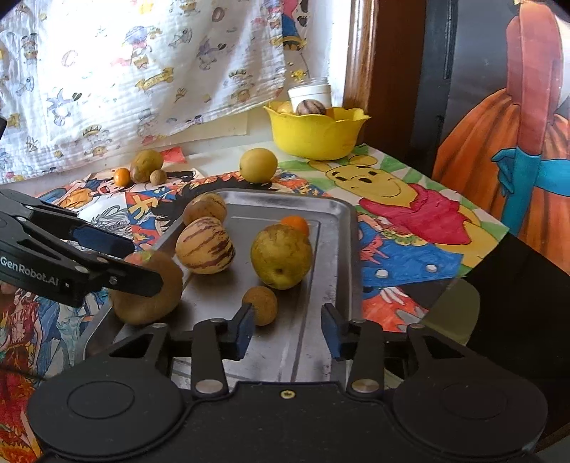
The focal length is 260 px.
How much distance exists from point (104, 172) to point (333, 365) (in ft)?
1.708

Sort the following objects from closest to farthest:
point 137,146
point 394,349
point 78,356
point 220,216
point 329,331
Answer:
point 394,349 → point 329,331 → point 78,356 → point 220,216 → point 137,146

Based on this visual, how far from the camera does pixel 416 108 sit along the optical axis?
0.624 metres

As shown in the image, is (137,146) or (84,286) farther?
(137,146)

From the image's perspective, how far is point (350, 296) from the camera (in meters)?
0.204

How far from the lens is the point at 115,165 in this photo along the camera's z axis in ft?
1.432

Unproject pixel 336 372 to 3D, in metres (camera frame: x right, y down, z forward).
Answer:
(0.032, 0.082, 0.157)

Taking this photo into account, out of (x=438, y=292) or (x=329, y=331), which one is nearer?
(x=329, y=331)

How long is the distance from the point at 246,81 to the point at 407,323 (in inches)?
20.09

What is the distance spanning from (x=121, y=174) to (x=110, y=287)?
34.2 centimetres

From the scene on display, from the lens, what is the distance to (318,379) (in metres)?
0.158

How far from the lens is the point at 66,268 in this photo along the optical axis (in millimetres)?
90

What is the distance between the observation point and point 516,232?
49.4 cm

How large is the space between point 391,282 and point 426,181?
0.325m

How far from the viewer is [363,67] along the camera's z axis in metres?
0.484

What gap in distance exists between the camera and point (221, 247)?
0.217 metres

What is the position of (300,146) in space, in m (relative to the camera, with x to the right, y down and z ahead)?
(0.023, -0.183, 0.468)

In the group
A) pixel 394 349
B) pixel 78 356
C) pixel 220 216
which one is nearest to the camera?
pixel 394 349

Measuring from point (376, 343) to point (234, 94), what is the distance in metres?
0.530

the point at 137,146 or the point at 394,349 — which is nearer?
the point at 394,349

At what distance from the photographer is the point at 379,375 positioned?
0.198ft

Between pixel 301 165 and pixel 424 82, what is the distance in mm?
472

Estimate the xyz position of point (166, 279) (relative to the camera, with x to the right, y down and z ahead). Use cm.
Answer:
(-8.9, 2.5, 18.0)
